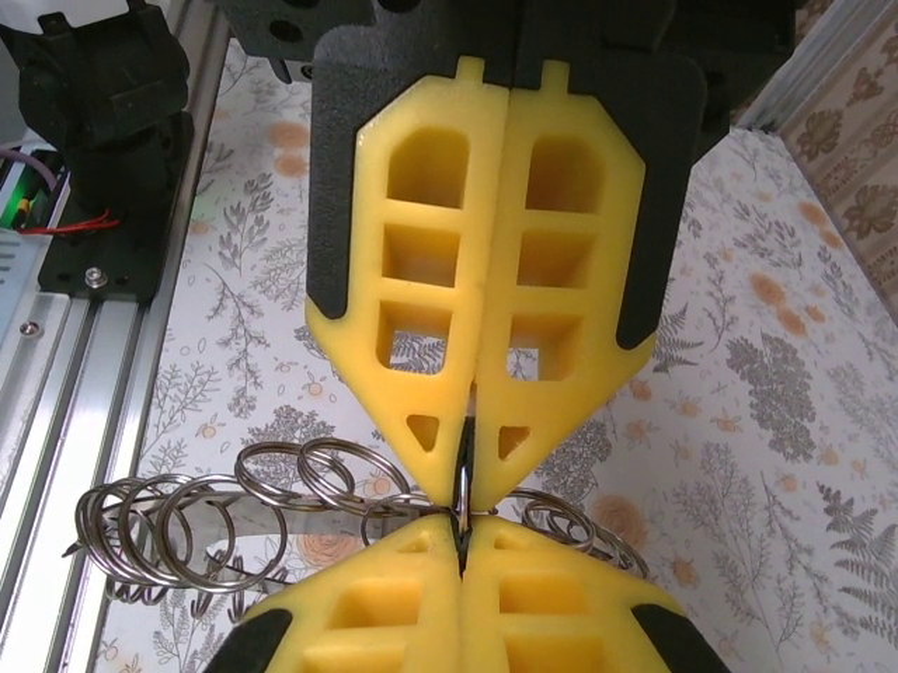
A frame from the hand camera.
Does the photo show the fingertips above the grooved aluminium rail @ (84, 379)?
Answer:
no
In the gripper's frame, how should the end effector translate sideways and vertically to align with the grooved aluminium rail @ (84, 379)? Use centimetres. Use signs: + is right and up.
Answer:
(-23.3, -9.8)
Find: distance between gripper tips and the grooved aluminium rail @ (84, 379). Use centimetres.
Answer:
34.3
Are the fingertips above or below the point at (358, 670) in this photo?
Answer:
above
